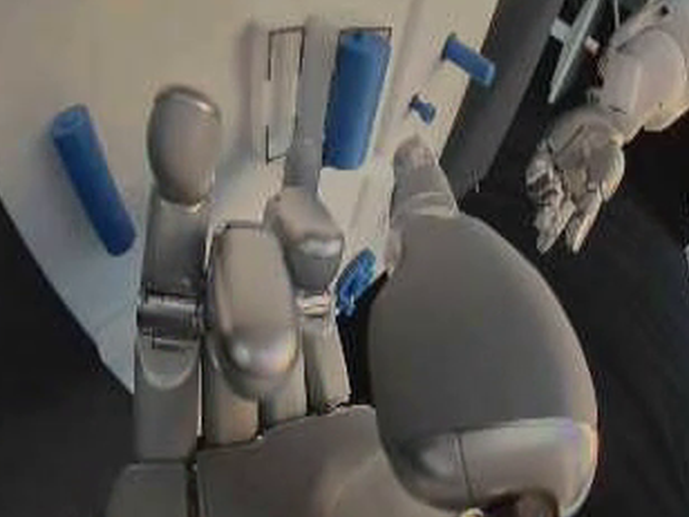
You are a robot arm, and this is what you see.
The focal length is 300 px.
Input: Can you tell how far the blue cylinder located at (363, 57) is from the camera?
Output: approximately 5 inches
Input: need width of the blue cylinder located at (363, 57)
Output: approximately 1 inch
